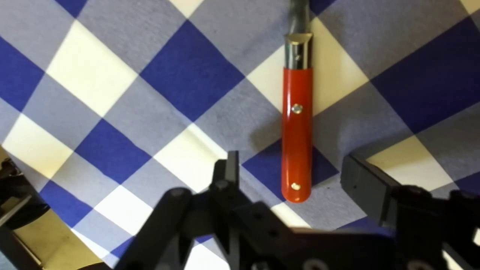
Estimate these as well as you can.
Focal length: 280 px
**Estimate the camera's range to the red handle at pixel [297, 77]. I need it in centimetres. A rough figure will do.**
13 cm

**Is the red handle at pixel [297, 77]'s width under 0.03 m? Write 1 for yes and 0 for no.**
1

